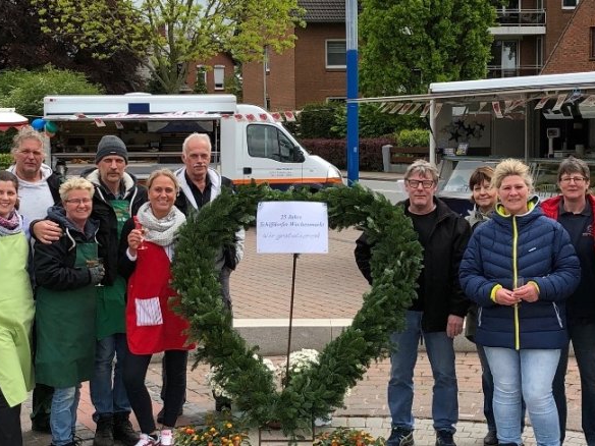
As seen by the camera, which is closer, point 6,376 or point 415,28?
point 6,376

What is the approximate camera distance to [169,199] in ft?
18.6

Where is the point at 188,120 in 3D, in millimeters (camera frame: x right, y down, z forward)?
(-2086, -1968, 19069)

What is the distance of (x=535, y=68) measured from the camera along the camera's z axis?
156 ft

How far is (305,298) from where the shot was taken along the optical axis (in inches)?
427

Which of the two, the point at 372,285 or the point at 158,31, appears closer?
the point at 372,285

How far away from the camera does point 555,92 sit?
12565 mm

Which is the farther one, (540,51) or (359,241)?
(540,51)

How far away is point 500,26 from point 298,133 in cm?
1087

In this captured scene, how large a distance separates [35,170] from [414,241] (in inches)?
96.6

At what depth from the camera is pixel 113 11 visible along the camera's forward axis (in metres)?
32.0

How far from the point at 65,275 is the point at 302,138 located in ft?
125

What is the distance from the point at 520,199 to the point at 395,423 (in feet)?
5.35

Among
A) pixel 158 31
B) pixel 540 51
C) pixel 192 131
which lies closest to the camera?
pixel 192 131

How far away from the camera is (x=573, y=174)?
5.40 meters

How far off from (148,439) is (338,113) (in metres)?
36.7

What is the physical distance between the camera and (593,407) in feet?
18.4

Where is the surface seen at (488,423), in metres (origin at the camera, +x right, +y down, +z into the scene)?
(1.17, 1.23, 6.14)

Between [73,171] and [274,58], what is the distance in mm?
31020

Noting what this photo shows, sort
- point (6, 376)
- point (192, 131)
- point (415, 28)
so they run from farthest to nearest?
point (415, 28) > point (192, 131) > point (6, 376)

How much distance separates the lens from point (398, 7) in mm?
37748

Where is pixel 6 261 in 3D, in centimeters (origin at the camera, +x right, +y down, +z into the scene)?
(-162, 21, 549)

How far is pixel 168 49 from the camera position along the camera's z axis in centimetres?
3366
